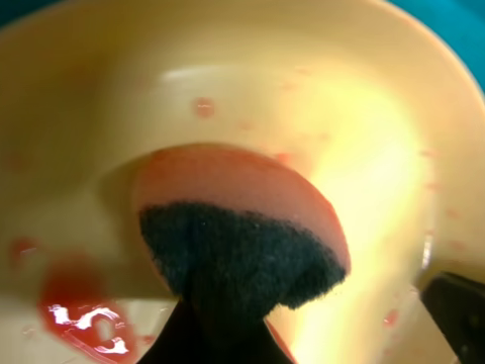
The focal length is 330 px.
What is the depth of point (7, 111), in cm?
6.8
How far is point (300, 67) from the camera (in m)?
0.082
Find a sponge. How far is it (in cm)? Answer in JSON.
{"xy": [241, 231], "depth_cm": 7.5}
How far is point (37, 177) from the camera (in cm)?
7.5
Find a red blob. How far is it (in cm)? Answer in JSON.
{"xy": [74, 303], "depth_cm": 9.1}
